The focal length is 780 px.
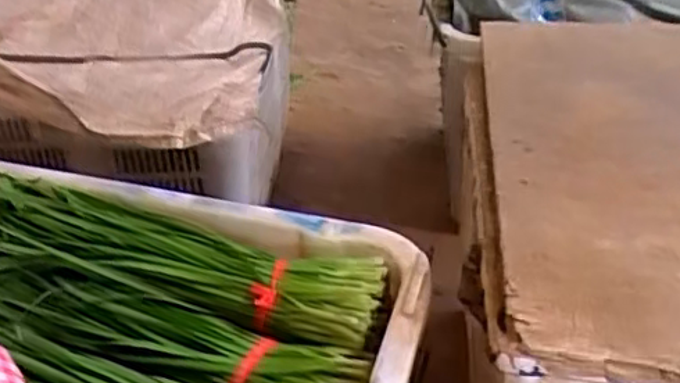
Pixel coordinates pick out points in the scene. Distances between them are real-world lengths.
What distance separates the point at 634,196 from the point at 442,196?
26.41 inches

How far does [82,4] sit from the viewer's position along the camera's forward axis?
3.607 ft

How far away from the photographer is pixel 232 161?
1122 mm

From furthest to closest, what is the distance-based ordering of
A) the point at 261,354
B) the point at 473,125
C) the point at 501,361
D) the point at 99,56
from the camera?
1. the point at 99,56
2. the point at 473,125
3. the point at 261,354
4. the point at 501,361

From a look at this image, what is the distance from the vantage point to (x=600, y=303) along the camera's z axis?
52.1 cm

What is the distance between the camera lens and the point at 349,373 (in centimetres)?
59.8

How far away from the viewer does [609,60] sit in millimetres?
893

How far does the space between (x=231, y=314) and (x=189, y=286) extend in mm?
44

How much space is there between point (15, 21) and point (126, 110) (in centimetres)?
28.5

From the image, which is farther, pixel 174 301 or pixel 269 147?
pixel 269 147

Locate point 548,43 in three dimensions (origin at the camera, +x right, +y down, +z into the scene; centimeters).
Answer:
(25.6, -18.2, 97.1)

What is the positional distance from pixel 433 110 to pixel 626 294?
1.099 m

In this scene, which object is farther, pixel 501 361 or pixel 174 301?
pixel 174 301

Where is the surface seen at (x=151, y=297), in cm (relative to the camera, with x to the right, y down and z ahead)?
(-16.1, 9.1, 66.4)

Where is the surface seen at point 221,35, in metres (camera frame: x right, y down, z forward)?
(-0.168, -0.221, 1.094)

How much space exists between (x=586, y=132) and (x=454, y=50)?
0.430 m

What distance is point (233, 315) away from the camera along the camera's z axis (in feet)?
2.164

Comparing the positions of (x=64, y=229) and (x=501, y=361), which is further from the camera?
(x=64, y=229)

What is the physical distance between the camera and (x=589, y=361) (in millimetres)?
481

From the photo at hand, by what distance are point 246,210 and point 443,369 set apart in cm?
51.9

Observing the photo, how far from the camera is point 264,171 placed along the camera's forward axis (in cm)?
122.9

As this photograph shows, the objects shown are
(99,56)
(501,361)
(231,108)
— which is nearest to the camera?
(501,361)

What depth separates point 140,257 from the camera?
0.683 meters
